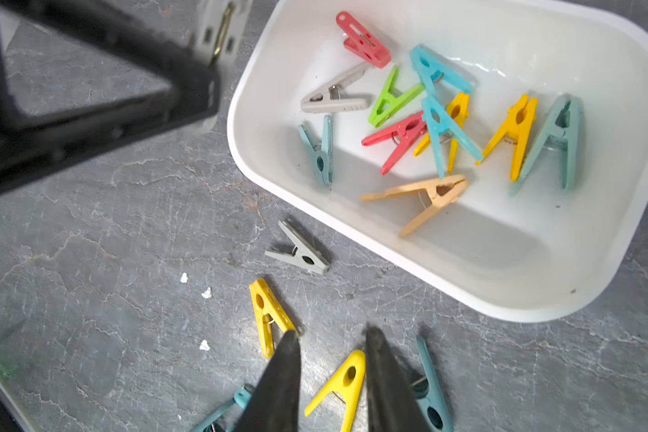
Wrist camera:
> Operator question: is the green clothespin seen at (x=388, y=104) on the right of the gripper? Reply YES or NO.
YES
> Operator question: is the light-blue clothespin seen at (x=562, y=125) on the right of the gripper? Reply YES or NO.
YES
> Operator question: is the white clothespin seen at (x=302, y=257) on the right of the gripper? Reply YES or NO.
NO
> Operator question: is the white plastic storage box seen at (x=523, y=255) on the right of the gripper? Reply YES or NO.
YES
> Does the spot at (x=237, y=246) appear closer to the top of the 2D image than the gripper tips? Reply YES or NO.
YES.
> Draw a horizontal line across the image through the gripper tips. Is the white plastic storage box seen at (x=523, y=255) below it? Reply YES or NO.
NO.
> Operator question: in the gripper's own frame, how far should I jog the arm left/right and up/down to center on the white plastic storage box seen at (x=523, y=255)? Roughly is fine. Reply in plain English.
It's 131 mm right and 51 mm down.
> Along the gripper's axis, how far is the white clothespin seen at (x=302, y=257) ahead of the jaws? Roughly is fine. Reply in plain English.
The white clothespin seen at (x=302, y=257): 134 mm.
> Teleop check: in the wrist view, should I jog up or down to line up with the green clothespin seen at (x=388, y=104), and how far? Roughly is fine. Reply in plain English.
Around 21 mm up, I think.
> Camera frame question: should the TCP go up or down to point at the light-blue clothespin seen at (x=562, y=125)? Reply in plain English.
Camera frame says up.
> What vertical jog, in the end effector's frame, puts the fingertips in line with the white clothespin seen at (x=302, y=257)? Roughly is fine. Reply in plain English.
You'd move 80 mm down.
